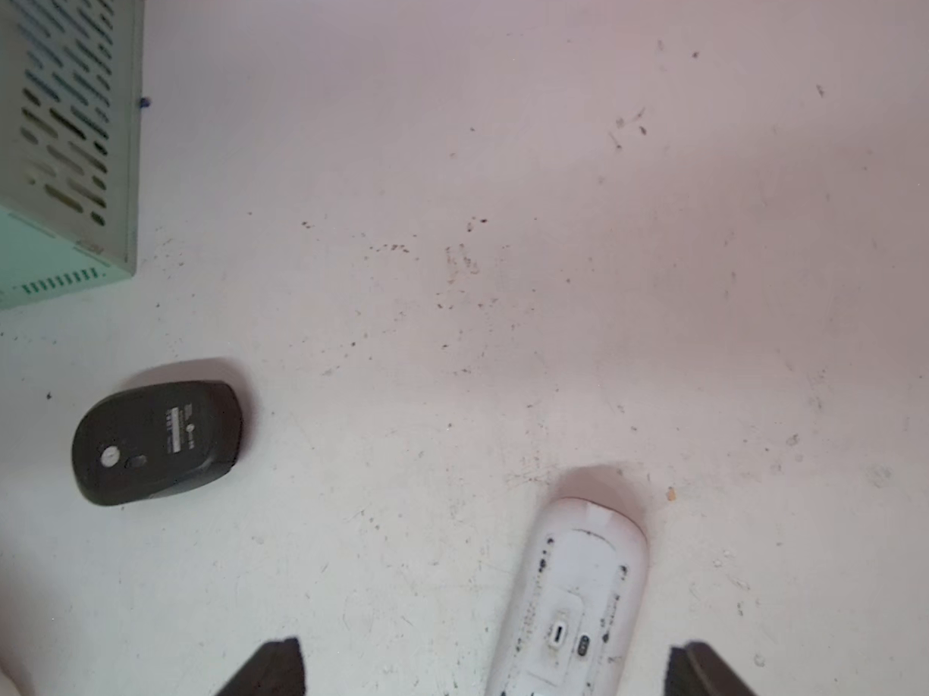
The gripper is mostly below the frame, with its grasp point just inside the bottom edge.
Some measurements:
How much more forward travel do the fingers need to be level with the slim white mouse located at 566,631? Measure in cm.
The slim white mouse located at 566,631: 9.4 centimeters.

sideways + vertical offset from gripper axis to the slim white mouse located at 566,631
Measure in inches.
It's 1.2 inches to the right and 4.1 inches down.

